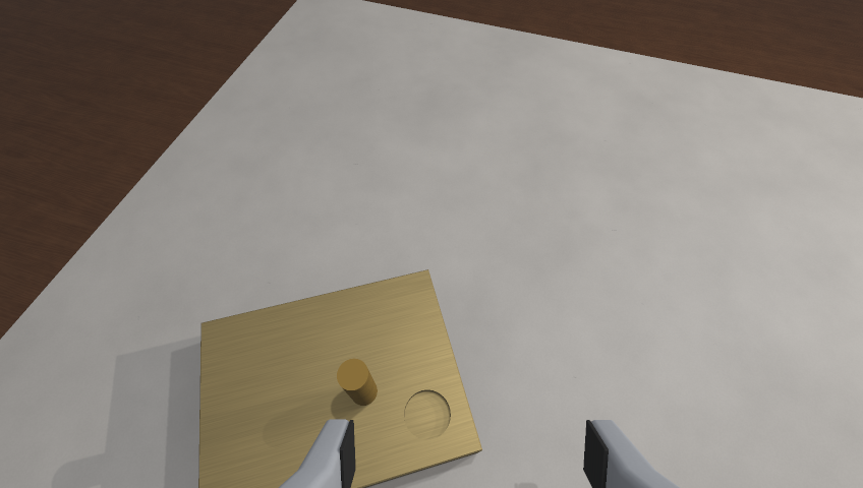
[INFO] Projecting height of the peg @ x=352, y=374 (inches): 1.4 inches
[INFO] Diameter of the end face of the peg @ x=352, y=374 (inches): 0.5 inches
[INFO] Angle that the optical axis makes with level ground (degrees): 60 deg
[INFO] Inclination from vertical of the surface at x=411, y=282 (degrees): 90 deg
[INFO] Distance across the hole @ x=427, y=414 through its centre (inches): 0.8 inches
